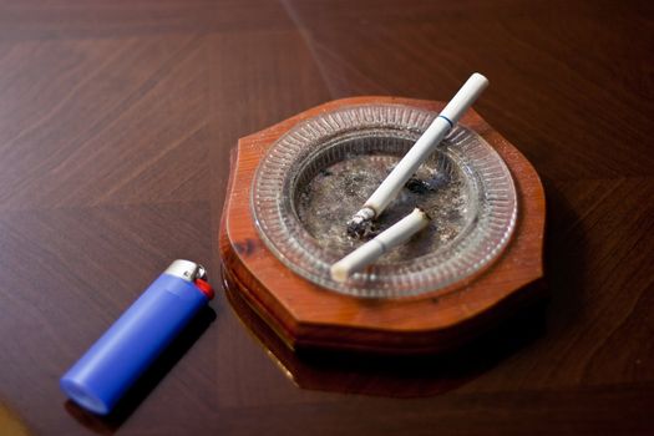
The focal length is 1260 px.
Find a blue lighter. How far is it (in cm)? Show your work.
Pixel: (137, 338)
Endpoints: (76, 402), (203, 268)
Apparent span = sqrt((203 - 76)**2 + (402 - 268)**2) = 185 px
Actual span ~ 7.4 cm
Depth = focal length * actual span / apparent span = 1260 * 7.4 / 185 = 50.4 cm
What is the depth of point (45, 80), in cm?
62.8
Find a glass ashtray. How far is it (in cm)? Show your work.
Pixel: (350, 177)
Endpoints: (253, 187), (515, 214)
Apparent span = sqrt((515 - 253)**2 + (214 - 187)**2) = 263 px
Actual span ~ 11.4 cm
Depth = focal length * actual span / apparent span = 1260 * 11.4 / 263 = 54.6 cm
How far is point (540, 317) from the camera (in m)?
0.530
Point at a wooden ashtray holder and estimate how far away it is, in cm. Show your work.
Pixel: (379, 317)
Endpoints: (222, 259), (541, 272)
Apparent span = sqrt((541 - 222)**2 + (272 - 259)**2) = 319 px
Actual span ~ 12.9 cm
Depth = focal length * actual span / apparent span = 1260 * 12.9 / 319 = 51.0 cm
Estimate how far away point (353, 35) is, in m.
0.654
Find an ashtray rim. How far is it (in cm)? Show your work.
Pixel: (370, 123)
Endpoints: (253, 178), (515, 226)
Apparent span = sqrt((515 - 253)**2 + (226 - 178)**2) = 266 px
Actual span ~ 11.7 cm
Depth = focal length * actual span / apparent span = 1260 * 11.7 / 266 = 55.4 cm
